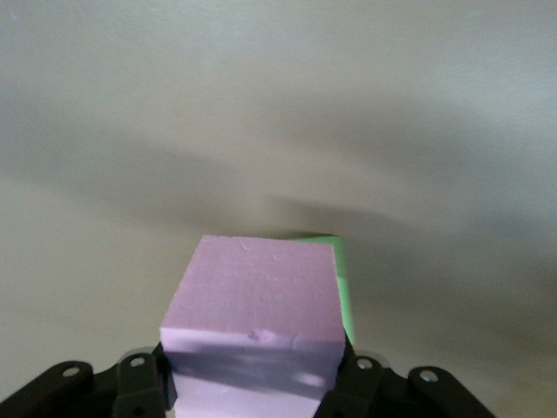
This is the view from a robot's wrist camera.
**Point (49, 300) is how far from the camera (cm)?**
I'd say 33.3 cm.

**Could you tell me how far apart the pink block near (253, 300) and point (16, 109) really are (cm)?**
Straight line: 25.5 cm.

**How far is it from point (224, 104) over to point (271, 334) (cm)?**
About 18.0 cm apart.

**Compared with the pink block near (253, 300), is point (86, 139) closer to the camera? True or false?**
False

